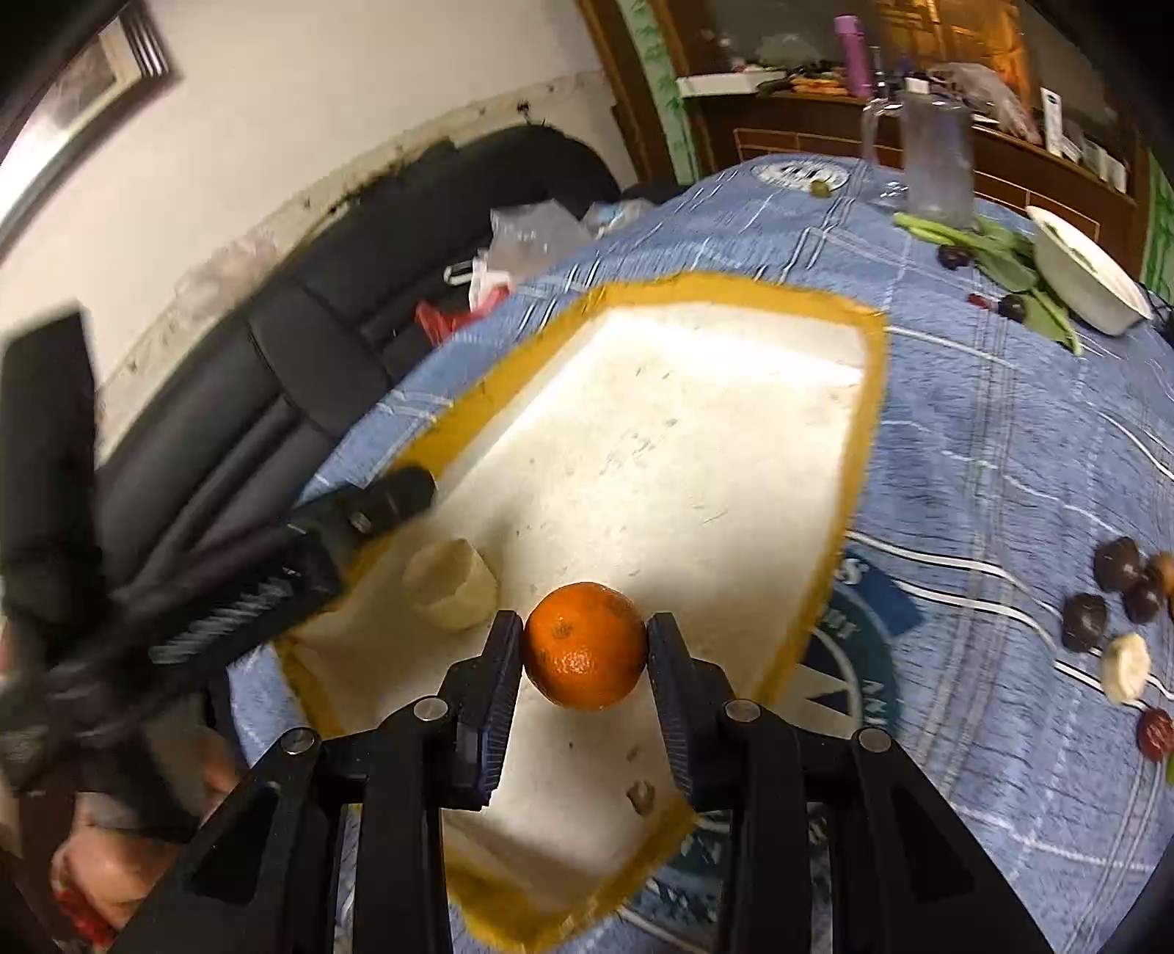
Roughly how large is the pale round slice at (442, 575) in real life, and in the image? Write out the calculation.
True size ≈ 3.9 cm
Endpoints: (424, 547), (474, 624)
Size in the image = √((474 − 424)² + (624 − 547)²) = 92 px
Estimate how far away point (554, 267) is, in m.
0.368
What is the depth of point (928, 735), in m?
0.107
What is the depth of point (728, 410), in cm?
22.1
